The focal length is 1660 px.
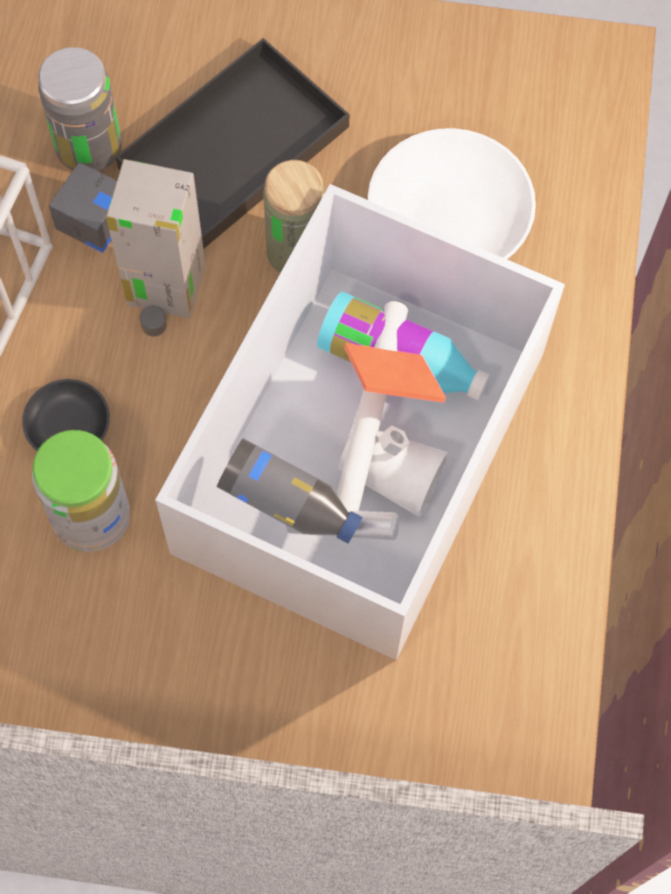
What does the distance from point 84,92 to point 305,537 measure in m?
0.53

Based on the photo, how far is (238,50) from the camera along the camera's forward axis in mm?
1957

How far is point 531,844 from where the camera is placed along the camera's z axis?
1505 millimetres

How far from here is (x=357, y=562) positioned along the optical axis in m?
1.73

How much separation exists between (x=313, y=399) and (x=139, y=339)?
204mm

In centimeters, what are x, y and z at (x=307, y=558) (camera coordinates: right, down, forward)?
(-3.0, 11.6, 173.0)

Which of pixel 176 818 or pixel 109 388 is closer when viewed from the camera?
pixel 176 818

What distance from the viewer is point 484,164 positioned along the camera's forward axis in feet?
6.16

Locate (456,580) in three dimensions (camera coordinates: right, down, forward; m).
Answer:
(0.126, 0.138, 1.726)

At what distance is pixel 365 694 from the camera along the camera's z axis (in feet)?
5.52

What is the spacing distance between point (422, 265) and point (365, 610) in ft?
1.27

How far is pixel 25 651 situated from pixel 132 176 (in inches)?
19.41

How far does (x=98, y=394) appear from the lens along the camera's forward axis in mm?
1777

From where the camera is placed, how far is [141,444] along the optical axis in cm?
177.6

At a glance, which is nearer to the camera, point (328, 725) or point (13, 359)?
point (328, 725)

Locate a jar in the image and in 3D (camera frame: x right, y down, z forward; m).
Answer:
(289, 207), at (-0.047, -0.246, 1.708)

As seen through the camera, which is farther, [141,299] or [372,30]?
[372,30]

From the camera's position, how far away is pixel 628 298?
6.056 ft
